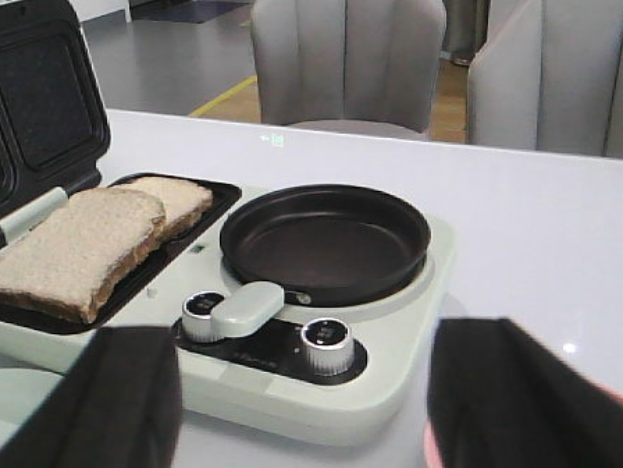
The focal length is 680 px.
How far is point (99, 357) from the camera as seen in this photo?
102mm

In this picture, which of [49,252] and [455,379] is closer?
[455,379]

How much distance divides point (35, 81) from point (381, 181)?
39.3cm

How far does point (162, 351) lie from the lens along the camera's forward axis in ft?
0.356

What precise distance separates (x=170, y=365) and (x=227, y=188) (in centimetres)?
55.3

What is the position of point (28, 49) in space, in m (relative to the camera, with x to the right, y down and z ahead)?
(-0.253, -0.165, 0.597)

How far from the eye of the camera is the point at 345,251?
552mm

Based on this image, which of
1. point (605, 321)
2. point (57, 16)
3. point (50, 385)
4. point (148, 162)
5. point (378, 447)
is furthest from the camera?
point (148, 162)

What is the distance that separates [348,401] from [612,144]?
3.376 feet

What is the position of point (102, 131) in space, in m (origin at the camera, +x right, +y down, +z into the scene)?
(-0.214, -0.104, 0.687)

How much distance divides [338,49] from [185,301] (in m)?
1.433

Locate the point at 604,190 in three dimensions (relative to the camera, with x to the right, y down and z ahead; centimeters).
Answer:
(32.2, -4.9, 76.9)

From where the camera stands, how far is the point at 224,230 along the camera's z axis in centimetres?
54.5

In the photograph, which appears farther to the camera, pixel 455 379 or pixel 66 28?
pixel 66 28

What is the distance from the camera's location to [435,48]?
163.7cm

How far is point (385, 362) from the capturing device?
0.430 meters

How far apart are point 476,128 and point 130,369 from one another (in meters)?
1.199

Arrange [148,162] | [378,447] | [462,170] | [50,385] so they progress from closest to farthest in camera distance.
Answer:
[378,447], [50,385], [462,170], [148,162]

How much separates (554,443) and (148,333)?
63mm

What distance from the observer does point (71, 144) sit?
65.0 cm

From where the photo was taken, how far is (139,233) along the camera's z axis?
1.713ft

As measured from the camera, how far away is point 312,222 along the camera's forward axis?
0.597 meters

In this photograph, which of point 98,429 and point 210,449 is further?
point 210,449
